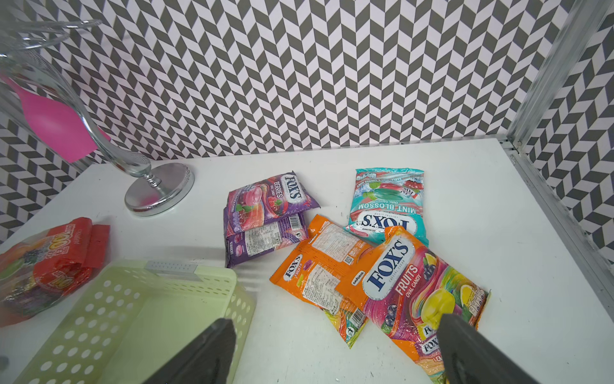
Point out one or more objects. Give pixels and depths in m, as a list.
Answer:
- mint bag (386, 199): 0.389 m

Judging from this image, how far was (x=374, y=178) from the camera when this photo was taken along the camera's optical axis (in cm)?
43.3

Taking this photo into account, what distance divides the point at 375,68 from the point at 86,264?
0.640m

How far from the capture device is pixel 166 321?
1.067ft

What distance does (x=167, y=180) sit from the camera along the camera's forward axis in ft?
1.709

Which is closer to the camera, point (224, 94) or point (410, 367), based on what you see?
point (410, 367)

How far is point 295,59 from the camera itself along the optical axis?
431 mm

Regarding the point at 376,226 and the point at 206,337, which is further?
the point at 376,226

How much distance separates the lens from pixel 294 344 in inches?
11.72

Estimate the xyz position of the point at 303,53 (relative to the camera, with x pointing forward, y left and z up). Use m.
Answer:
(0.422, 0.035, 0.272)

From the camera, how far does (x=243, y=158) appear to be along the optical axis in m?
0.565

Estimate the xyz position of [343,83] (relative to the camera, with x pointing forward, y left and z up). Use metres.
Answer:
(0.459, -0.049, 0.234)

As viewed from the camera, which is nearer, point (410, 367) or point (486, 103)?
point (410, 367)

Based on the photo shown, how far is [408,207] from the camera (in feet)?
1.224

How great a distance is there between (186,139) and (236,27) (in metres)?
0.310

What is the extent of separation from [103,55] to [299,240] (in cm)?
54.6

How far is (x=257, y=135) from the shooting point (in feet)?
1.827

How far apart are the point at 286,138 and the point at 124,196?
17.15 inches
